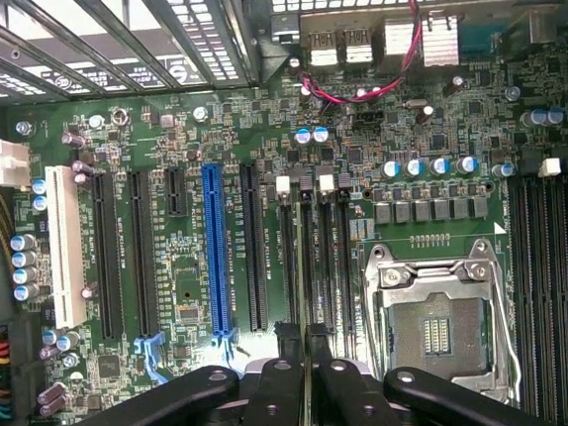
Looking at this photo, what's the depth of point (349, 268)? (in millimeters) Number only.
213
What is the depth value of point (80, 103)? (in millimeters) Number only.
218
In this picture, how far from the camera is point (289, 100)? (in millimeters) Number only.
215
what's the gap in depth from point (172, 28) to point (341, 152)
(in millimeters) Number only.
71
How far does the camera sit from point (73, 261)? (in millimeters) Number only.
210
